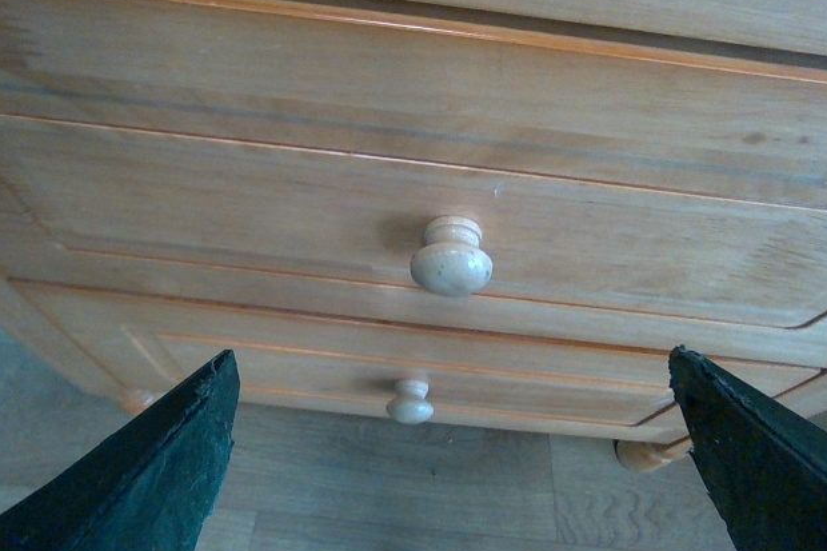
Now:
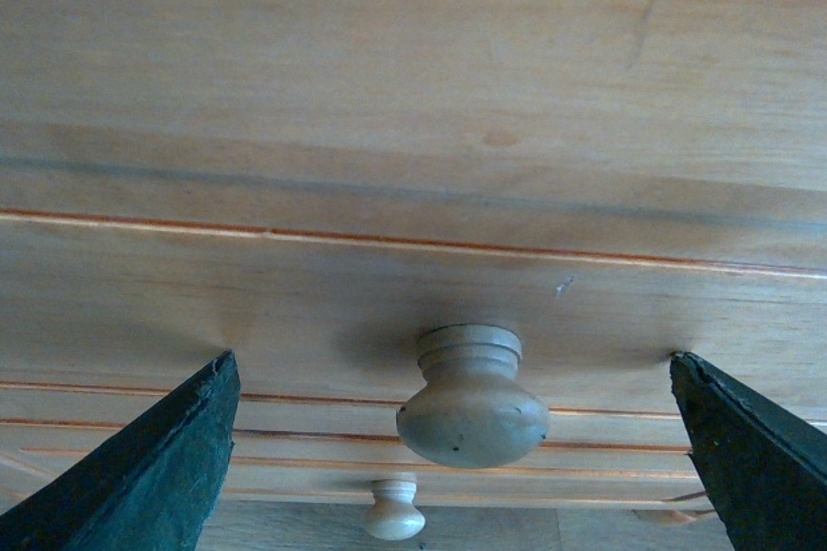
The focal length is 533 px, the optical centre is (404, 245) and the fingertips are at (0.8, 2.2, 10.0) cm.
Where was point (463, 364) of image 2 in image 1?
[447, 234]
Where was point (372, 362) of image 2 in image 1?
[399, 245]
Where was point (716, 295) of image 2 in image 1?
[579, 198]
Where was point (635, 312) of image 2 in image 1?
[539, 209]
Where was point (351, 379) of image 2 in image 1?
[385, 261]
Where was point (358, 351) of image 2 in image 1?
[390, 236]
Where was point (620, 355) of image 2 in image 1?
[540, 244]
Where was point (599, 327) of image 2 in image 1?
[522, 220]
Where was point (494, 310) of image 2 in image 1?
[463, 205]
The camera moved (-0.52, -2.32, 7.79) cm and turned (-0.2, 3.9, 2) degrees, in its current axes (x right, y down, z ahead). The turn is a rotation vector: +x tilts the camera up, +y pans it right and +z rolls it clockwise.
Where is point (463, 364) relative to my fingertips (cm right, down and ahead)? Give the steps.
Match in image 1: (447, 234)
Lens distortion: small
Without the rotation = (447, 234) rotated by (0.2, -3.9, -2) degrees = (410, 231)
Shift in y = 231 - 364 = -133 px
Pixels from centre = 231 - 245 = -14 px
Depth = (focal length * move down - pixels from centre * move ahead) / shift = (533 * (-2.32) - (-14) * 7.79) / (-133) = (-1236.56 - (-109.06)) / (-133) = -1127.5 / (-133) = 8.5 cm
Right of the camera = (x - centre x) * depth / focal length = (463 - 404) * 8.5 / 533 = 0.9 cm
Down from the camera = (y - centre y) * depth / focal length = (364 - 245) * 8.5 / 533 = 1.9 cm
From the fingertips = (right, down, depth) - fingertips = (0.9, 1.9, 8.5) - (0.8, 2.2, 10.0) = (0.1, -0.3, -1.5) cm
Between the fingers? maybe
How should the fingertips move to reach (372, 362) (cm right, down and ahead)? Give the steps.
Match in image 1: (399, 245)
Lens distortion: small
Without the rotation = (399, 245) rotated by (0.2, -3.9, -2) degrees = (363, 244)
Shift in y = 244 - 362 = -118 px
Pixels from centre = 244 - 245 = -1 px
Depth = (focal length * move down - pixels from centre * move ahead) / shift = (533 * (-2.32) - (-1) * 7.79) / (-118) = (-1236.56 - (-7.79)) / (-118) = -1228.77 / (-118) = 10.4 cm
Right of the camera = (x - centre x) * depth / focal length = (372 - 404) * 10.4 / 533 = -0.6 cm
Down from the camera = (y - centre y) * depth / focal length = (362 - 245) * 10.4 / 533 = 2.3 cm
From the fingertips = (right, down, depth) - fingertips = (-0.6, 2.3, 10.4) - (0.8, 2.2, 10.0) = (-1.4, 0.1, 0.4) cm
Between the fingers? yes
